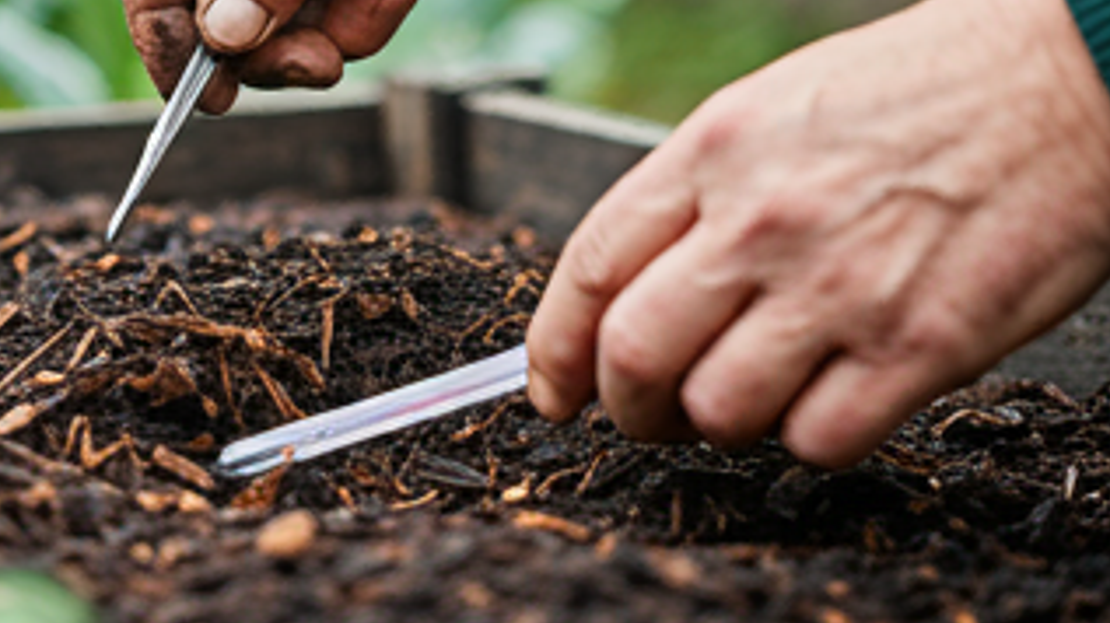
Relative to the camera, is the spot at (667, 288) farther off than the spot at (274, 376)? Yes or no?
no

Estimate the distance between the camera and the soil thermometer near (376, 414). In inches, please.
Looks like 29.6 inches.

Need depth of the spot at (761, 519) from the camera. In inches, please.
28.4 inches from the camera.

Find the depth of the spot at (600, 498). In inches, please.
Somewhere near 29.0 inches.

